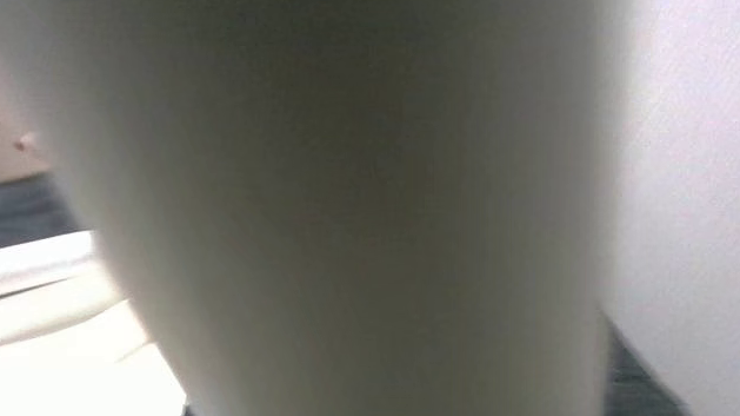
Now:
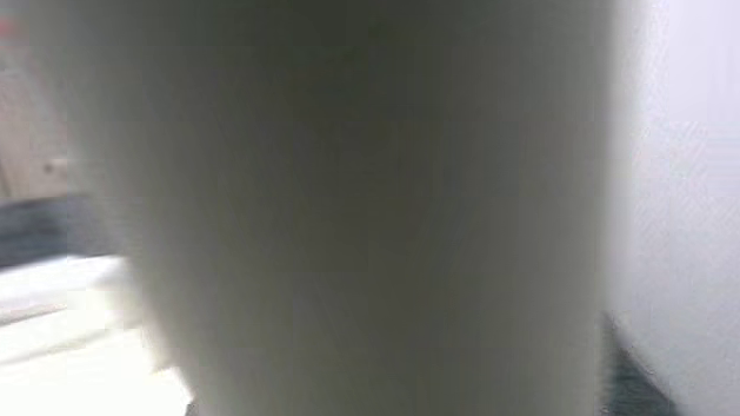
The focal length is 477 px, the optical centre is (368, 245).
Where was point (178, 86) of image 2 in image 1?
out of view
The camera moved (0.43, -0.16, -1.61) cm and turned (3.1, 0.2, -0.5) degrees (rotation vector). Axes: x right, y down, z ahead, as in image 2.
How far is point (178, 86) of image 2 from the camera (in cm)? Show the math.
Same point in image 1: out of view, so can't triangulate
Depth ≈ 4.2 cm
